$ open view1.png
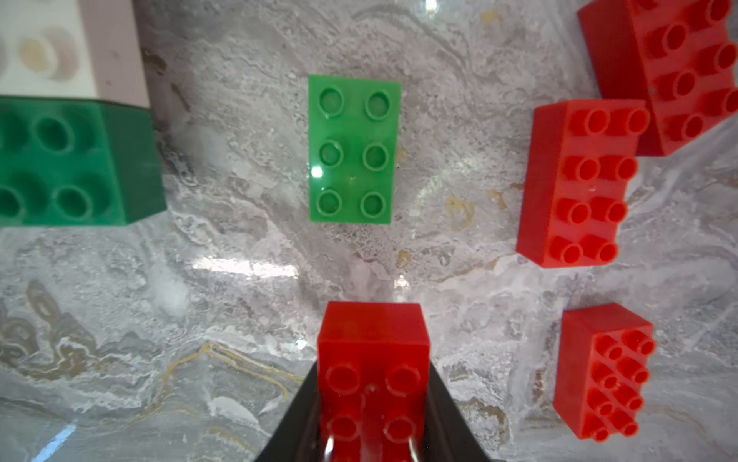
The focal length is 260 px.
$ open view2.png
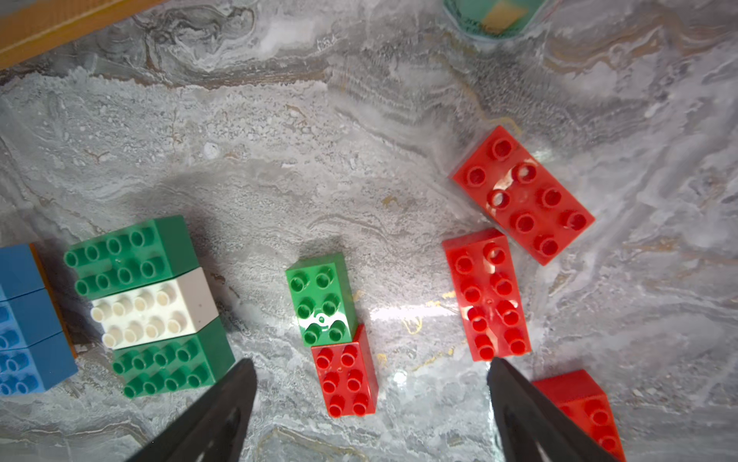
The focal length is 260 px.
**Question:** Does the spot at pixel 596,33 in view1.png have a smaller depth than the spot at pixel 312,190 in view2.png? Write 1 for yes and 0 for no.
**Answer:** 1

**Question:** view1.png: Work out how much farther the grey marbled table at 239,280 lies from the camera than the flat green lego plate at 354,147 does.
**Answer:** About 3.1 centimeters

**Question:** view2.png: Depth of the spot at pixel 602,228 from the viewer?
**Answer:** About 14.3 centimeters

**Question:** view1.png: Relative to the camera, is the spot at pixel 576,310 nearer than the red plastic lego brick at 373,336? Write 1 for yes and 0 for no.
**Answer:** 0

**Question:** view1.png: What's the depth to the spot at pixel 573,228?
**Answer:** About 11.1 centimeters

